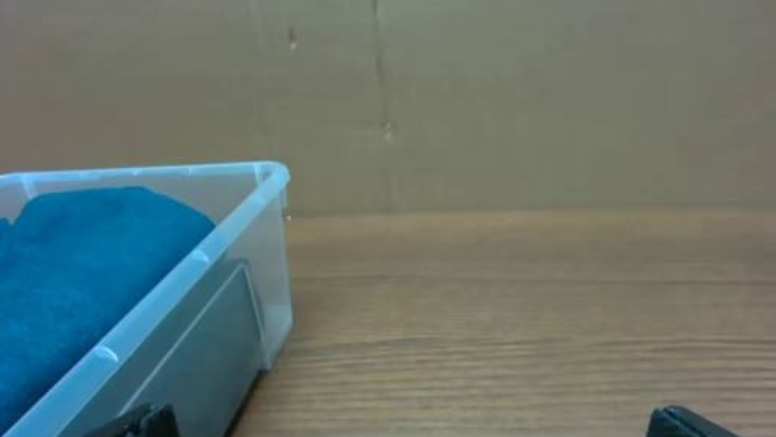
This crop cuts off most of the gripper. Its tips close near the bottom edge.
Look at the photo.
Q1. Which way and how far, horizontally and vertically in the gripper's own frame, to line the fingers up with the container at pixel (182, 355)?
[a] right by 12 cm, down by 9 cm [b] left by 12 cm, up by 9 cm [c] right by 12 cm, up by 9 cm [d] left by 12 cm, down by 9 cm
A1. d

